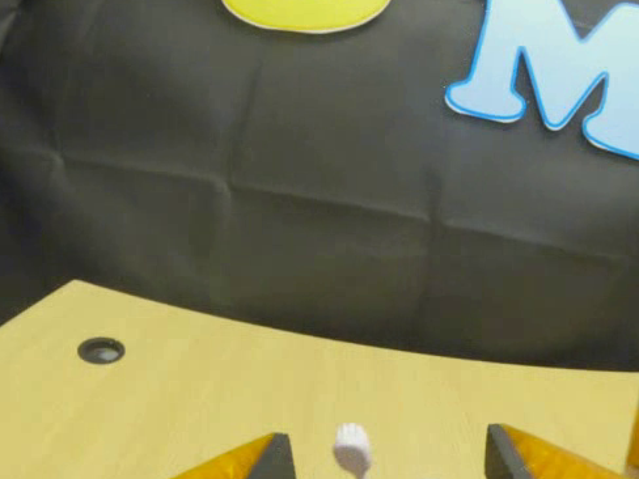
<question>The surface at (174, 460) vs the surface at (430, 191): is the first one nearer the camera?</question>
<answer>Yep.</answer>
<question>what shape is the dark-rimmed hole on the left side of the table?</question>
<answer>round, looks like an oval from here</answer>
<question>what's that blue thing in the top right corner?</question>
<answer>it's a light blue cutout of the letter m.</answer>
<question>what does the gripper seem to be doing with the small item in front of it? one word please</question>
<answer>grasping</answer>
